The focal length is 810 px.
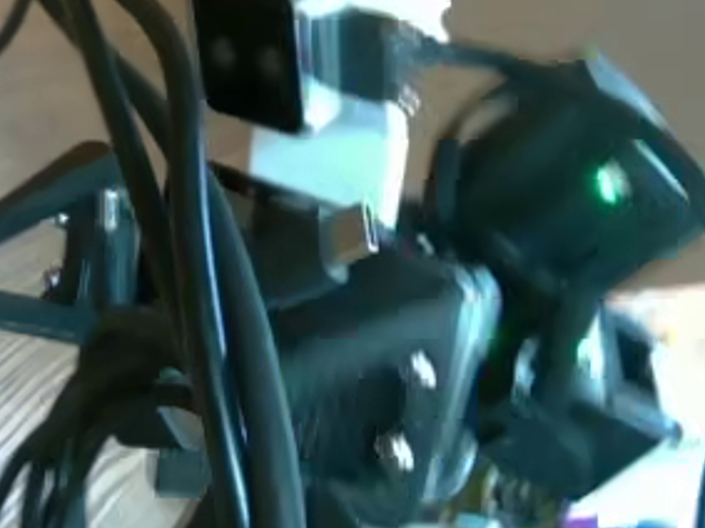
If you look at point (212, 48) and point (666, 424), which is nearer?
point (212, 48)

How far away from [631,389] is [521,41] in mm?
624

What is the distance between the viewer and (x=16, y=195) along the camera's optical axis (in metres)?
0.216

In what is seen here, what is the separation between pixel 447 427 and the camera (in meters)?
0.194

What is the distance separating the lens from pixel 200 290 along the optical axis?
8.8 centimetres

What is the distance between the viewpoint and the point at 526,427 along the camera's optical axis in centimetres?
29.2

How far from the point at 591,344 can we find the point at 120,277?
0.538 feet

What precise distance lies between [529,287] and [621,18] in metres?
0.660

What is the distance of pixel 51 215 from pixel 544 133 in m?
0.150

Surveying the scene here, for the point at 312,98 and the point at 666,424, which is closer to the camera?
the point at 312,98

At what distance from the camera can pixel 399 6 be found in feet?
0.702

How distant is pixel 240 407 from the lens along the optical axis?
0.086 meters

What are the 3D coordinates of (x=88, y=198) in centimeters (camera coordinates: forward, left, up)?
(23.3, 7.9, 2.0)

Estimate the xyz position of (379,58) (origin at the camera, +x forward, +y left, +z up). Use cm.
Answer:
(21.0, -0.7, 5.3)

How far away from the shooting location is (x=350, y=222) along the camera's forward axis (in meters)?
0.200

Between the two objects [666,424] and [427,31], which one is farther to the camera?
[666,424]

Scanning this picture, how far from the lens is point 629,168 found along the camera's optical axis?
0.251 m

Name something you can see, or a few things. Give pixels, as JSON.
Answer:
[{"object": "strands", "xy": [195, 207]}]
